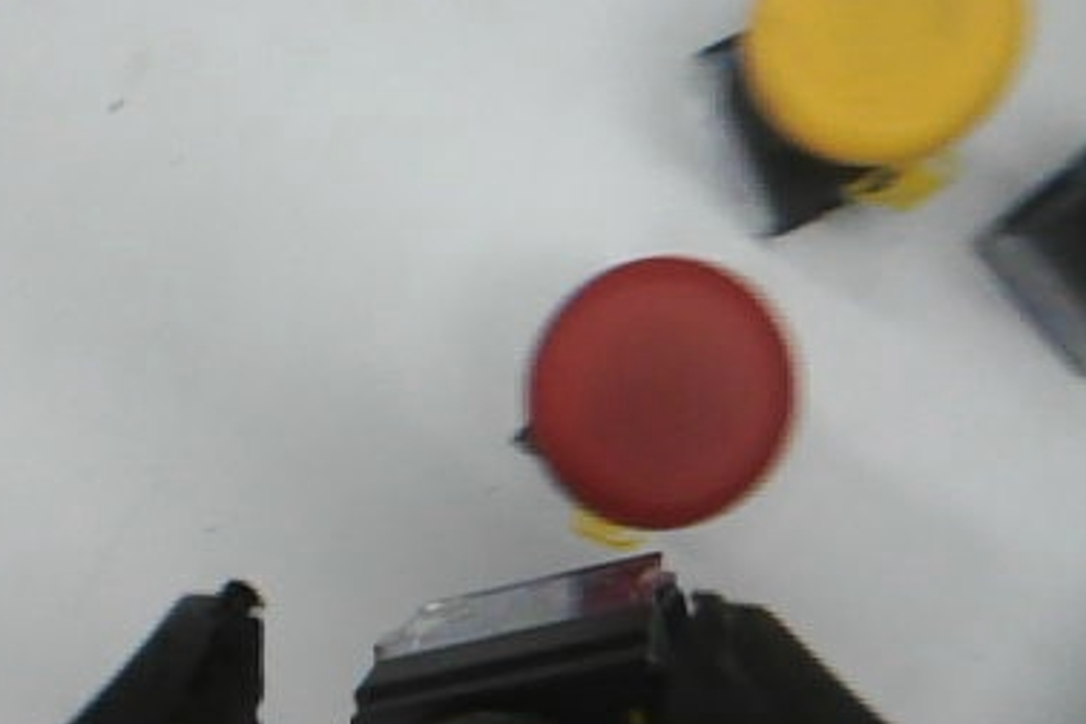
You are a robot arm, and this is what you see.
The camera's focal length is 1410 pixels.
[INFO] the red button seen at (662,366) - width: 37mm
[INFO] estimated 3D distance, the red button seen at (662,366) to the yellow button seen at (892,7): 59mm
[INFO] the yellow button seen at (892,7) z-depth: 196mm
